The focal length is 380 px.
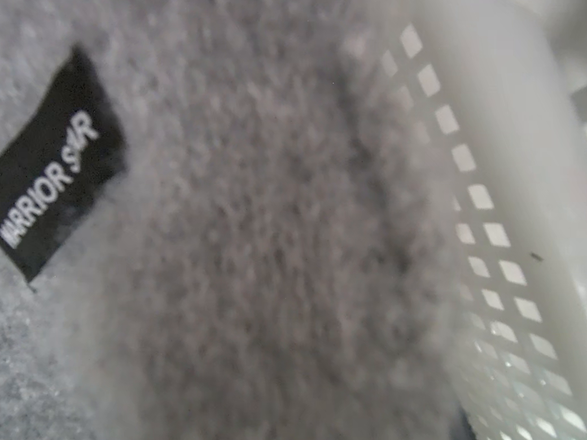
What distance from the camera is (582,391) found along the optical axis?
0.097m

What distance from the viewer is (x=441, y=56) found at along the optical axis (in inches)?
3.59

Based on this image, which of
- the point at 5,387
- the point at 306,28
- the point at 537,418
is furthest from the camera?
the point at 537,418

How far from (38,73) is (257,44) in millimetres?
48

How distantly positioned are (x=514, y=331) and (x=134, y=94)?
11.4 centimetres

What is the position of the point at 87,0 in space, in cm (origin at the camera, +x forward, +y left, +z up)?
(7.3, 4.0, 3.9)

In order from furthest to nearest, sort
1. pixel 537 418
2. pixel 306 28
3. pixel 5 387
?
1. pixel 537 418
2. pixel 5 387
3. pixel 306 28

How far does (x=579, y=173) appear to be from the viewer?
0.285ft

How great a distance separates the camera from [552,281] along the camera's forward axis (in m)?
0.092

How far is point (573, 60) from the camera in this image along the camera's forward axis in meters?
0.185

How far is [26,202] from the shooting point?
0.080 m

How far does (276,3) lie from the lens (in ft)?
0.210

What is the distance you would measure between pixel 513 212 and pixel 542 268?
0.014 meters

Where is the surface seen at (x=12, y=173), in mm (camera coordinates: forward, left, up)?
(79, 62, 10)

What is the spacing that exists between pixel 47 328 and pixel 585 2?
0.238 metres

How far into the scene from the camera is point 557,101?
0.284 ft

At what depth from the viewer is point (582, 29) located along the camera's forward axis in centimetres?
18.4

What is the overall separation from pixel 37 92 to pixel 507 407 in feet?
0.537

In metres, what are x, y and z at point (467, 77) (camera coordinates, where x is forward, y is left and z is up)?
(0.089, -0.038, 0.029)

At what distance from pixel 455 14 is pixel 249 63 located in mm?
49

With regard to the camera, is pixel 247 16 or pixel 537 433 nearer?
pixel 247 16

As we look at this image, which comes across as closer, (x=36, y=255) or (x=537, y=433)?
(x=36, y=255)
